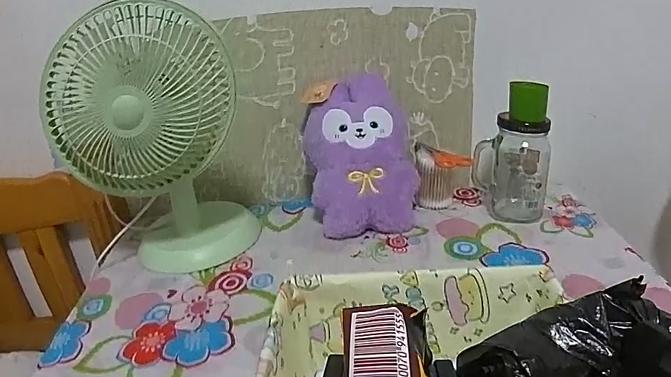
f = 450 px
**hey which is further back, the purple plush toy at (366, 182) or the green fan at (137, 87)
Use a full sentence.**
Of the pair the purple plush toy at (366, 182) and the green fan at (137, 87), the one farther out is the purple plush toy.

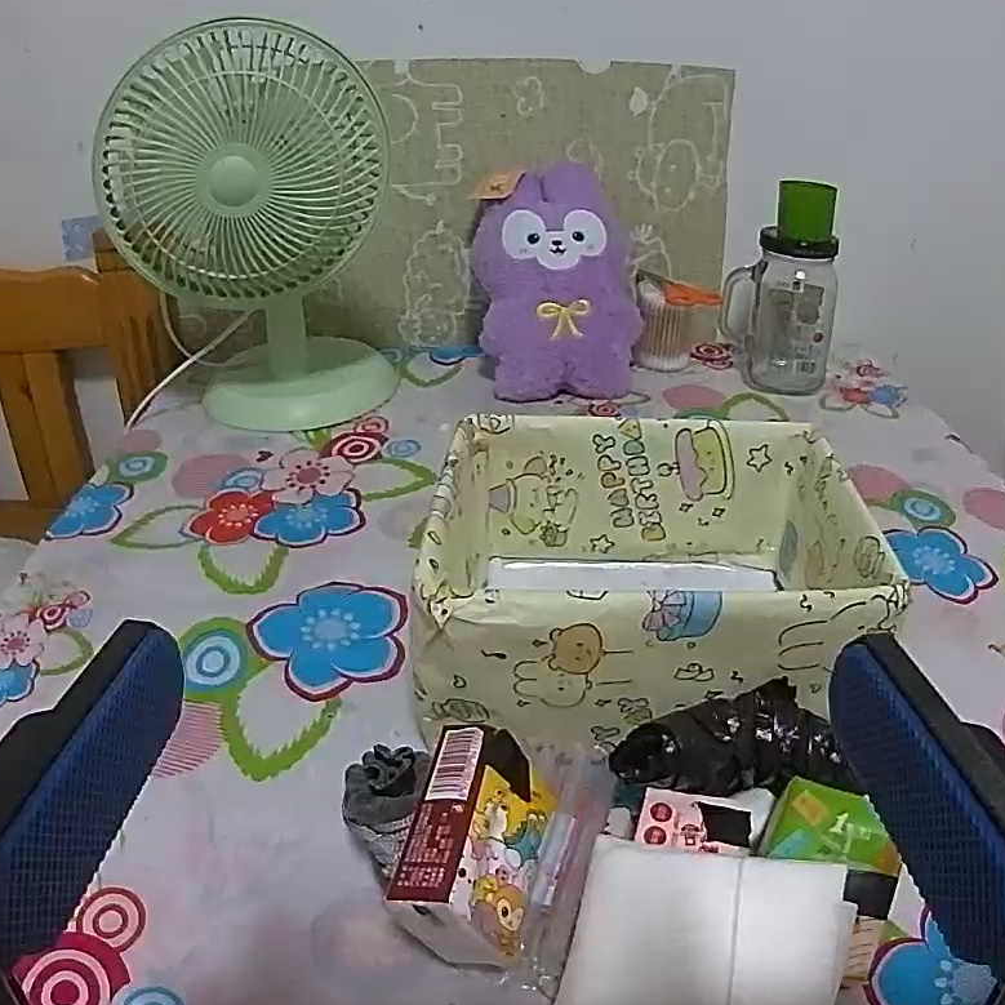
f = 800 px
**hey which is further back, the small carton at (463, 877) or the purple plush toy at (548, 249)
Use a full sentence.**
Of the pair the small carton at (463, 877) and the purple plush toy at (548, 249), the one farther out is the purple plush toy.

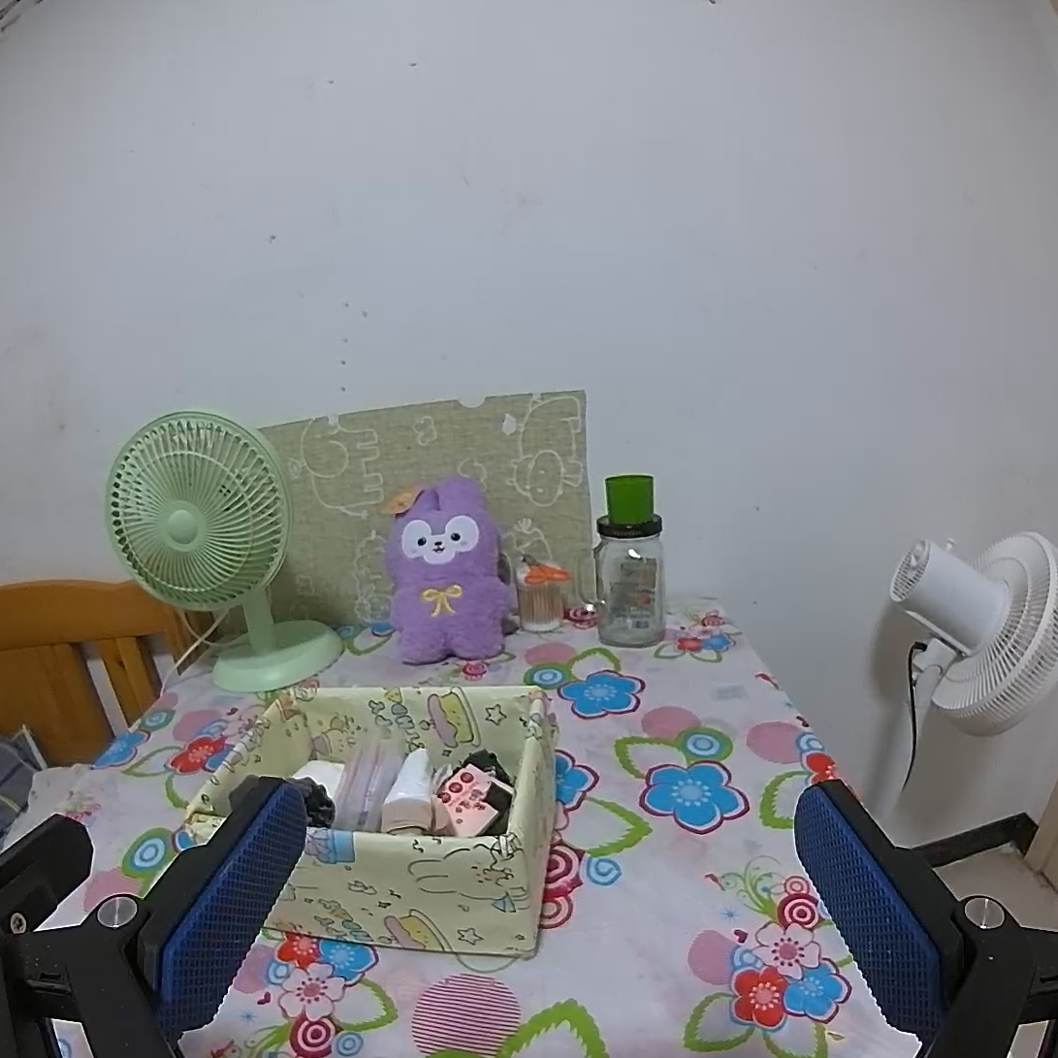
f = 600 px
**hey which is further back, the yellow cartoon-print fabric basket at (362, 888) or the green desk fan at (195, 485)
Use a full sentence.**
Of the pair the yellow cartoon-print fabric basket at (362, 888) and the green desk fan at (195, 485), the one farther out is the green desk fan.

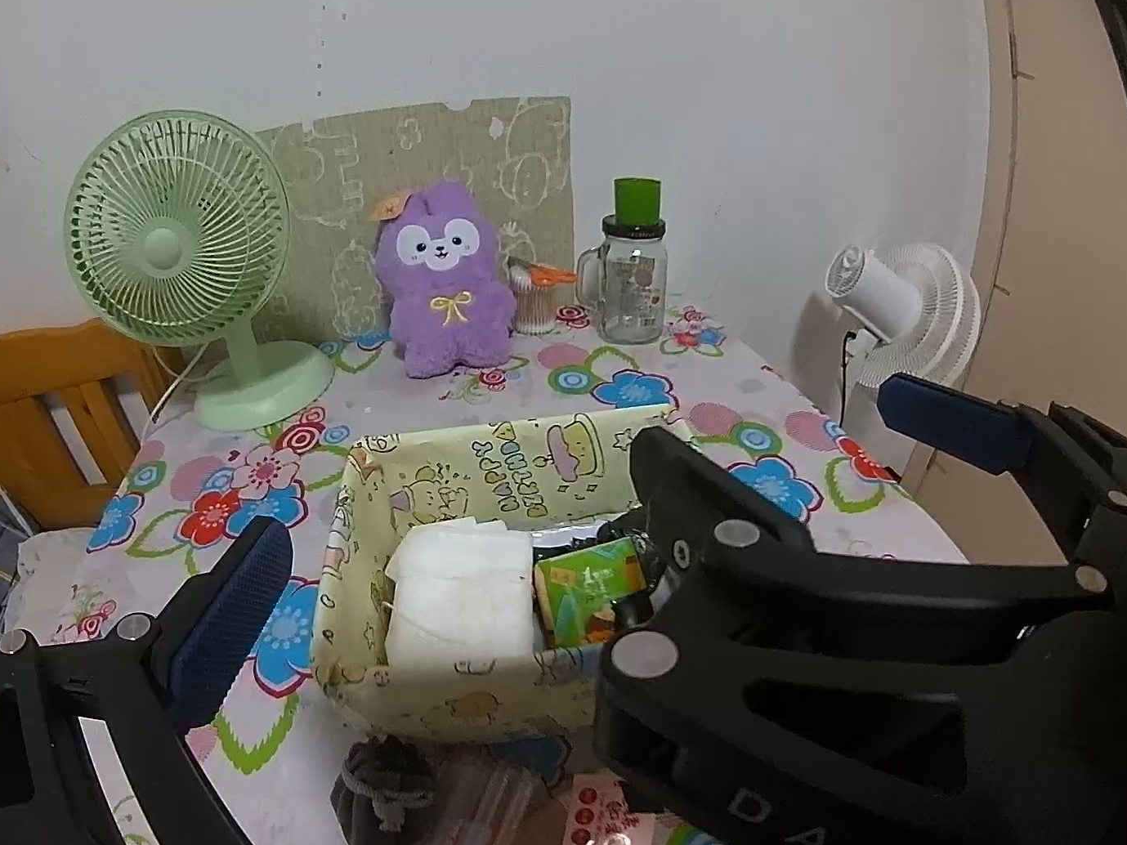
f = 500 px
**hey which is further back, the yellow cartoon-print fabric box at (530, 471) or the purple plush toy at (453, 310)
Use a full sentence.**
Of the pair the yellow cartoon-print fabric box at (530, 471) and the purple plush toy at (453, 310), the one farther out is the purple plush toy.

